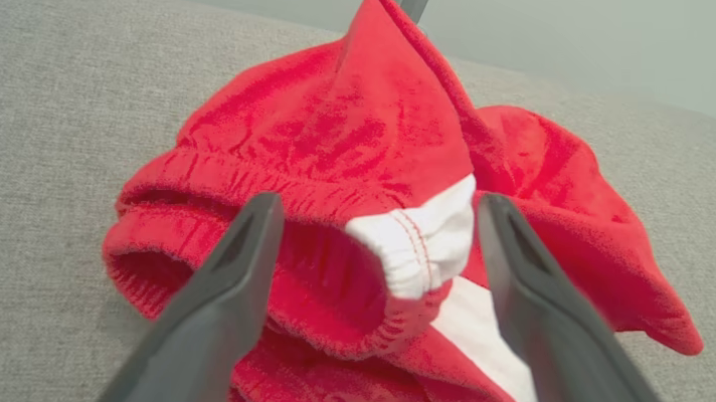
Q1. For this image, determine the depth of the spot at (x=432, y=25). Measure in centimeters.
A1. Around 72.8 centimeters.

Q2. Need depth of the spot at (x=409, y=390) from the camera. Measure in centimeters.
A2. Around 15.6 centimeters.

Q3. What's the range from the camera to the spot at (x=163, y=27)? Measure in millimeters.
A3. Around 298 millimeters.

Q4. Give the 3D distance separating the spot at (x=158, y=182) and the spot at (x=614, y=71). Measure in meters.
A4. Around 0.917 meters.

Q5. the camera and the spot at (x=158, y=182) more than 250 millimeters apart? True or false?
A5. False.

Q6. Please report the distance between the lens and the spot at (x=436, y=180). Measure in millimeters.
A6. Around 141 millimeters.

